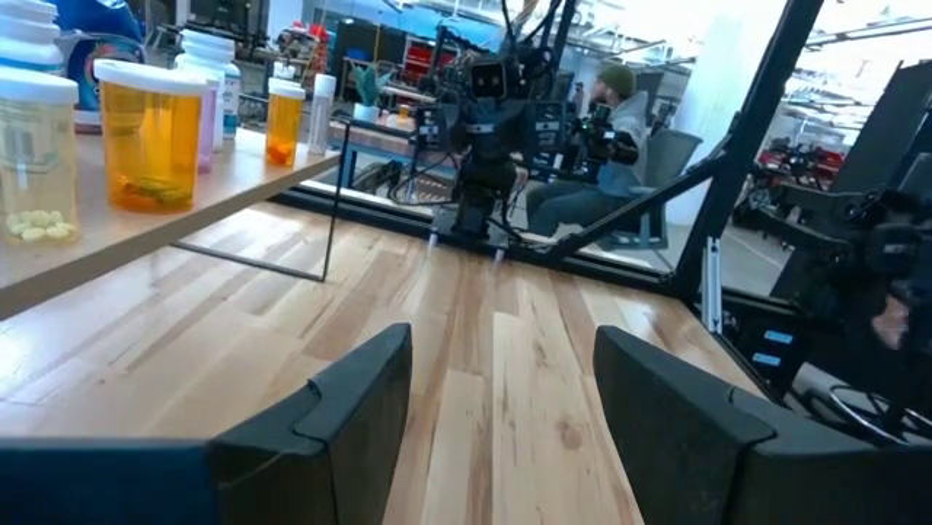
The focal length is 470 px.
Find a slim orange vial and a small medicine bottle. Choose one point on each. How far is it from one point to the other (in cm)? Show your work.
Slim orange vial: at (286, 94), depth ≈ 35.8 cm
Small medicine bottle: at (37, 94), depth ≈ 16.6 cm
Offset across the image ≈ 7.2 cm
Depth offset = 35.8 - 16.6 = 19.2 cm
Straight-line distance = √(offset across the image² + depth offset²) = √(7.2² + 19.2²) = 20.5 cm
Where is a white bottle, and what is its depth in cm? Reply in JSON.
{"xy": [31, 31], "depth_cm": 23.4}
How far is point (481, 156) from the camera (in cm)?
71.5
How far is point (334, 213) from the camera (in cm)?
68.1
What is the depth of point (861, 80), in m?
4.036
